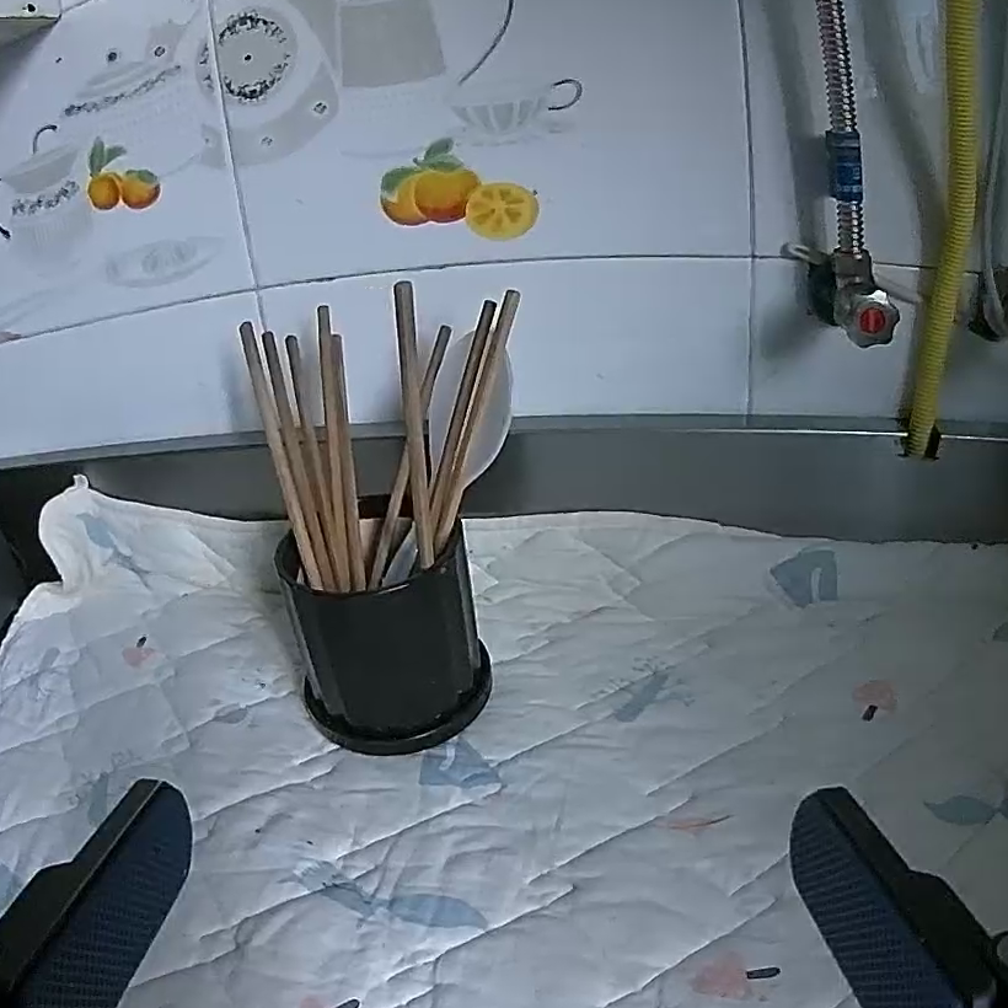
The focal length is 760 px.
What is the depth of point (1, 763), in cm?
41.9
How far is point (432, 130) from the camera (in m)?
0.408
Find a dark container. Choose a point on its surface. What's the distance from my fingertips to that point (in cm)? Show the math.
Where the fingertips would meet: at (493, 774), depth ~ 12.9 cm
Dark container: at (397, 664), depth ~ 38.6 cm
Ahead = object depth - fingertip depth = 38.6 - 12.9 = 25.7 cm
Right of the fingertips ~ -4.7 cm
Down from the fingertips ~ 1.4 cm
Straight-line distance = sqrt(ahead**2 + right**2 + down**2) = sqrt(25.7**2 + (-4.7)**2 + 1.4**2) = 26.2 cm
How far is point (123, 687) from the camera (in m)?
0.479
